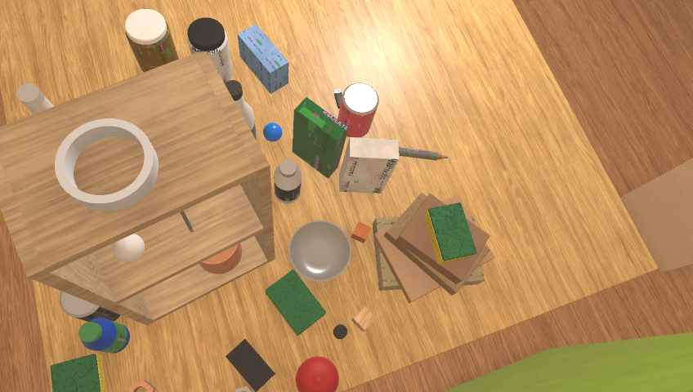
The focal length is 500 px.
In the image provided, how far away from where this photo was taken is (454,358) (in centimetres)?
156.7

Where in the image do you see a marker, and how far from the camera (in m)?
[420, 153], 1.074 m

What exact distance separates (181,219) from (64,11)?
0.690 metres

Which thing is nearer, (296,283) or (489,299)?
(296,283)

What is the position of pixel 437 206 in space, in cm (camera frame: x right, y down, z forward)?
(16.6, 1.9, 91.7)

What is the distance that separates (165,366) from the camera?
0.888 metres

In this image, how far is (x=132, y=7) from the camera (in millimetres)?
1133

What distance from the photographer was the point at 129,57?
1.089 metres

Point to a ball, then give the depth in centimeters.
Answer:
(129, 248), 68.0 centimeters

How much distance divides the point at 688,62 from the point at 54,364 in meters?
2.442

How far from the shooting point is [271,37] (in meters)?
1.150

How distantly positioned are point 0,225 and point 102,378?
96.4cm

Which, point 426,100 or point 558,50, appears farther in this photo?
point 558,50

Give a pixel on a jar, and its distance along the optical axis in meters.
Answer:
(149, 38), 0.965 meters

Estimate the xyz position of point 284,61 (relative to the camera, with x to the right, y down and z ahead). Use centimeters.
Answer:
(-12.8, -27.8, 103.8)

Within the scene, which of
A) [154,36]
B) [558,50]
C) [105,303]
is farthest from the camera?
[558,50]

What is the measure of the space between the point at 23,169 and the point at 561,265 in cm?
95.8

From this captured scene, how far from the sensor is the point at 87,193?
514 mm

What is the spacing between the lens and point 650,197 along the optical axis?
5.586ft

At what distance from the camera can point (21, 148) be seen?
0.522m
